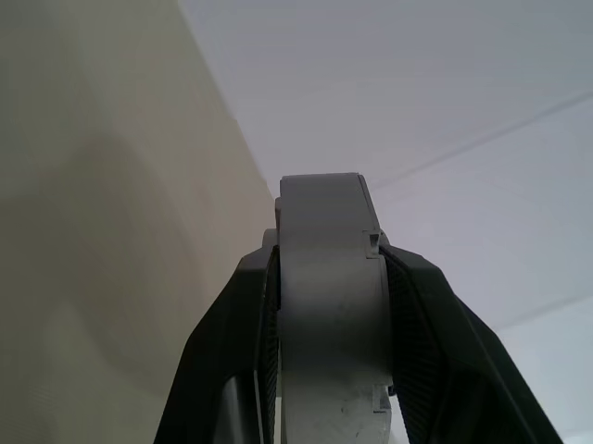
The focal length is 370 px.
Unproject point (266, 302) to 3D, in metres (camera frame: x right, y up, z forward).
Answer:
(-0.006, -0.014, 0.068)

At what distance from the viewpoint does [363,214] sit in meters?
0.09

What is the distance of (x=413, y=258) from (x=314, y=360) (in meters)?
0.03

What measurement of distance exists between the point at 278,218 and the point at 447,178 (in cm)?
49.1

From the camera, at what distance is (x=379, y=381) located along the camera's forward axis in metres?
0.08

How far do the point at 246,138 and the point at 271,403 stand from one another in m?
0.44

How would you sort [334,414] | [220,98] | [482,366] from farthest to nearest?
[220,98]
[334,414]
[482,366]

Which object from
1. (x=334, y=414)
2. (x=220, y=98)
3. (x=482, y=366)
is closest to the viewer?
(x=482, y=366)

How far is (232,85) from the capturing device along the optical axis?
17.92 inches

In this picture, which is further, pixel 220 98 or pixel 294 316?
pixel 220 98

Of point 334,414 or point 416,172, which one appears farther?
point 416,172

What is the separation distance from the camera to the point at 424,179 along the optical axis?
0.53 meters

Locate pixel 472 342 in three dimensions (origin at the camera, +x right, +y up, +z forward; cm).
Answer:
(2.9, -2.0, 6.1)

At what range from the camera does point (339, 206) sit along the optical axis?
0.313 ft

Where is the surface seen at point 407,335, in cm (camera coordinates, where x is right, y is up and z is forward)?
(2.1, -2.1, 6.9)

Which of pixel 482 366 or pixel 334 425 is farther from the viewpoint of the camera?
pixel 334 425

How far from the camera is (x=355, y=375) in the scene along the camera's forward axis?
0.08 metres

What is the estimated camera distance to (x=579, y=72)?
478 millimetres

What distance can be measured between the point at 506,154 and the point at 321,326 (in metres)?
0.55

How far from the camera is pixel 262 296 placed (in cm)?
6.8

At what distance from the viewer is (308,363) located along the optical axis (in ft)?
0.26

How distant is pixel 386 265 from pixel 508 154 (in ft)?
1.75
